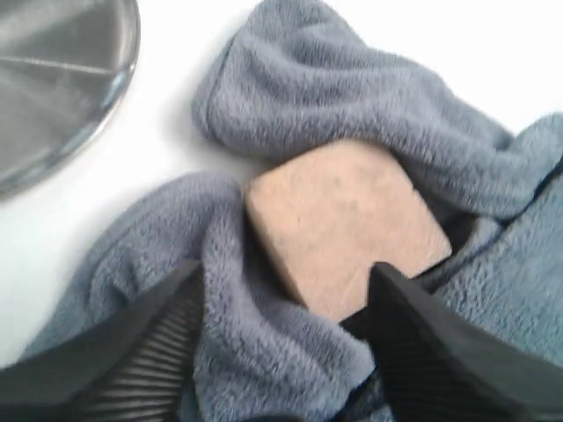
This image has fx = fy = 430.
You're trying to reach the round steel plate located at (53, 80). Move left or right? left
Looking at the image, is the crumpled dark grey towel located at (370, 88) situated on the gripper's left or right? right
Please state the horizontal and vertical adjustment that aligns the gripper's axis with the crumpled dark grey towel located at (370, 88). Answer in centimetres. 5.0 cm right, 4.4 cm up
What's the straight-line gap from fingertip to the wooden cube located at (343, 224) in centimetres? 9.9 cm
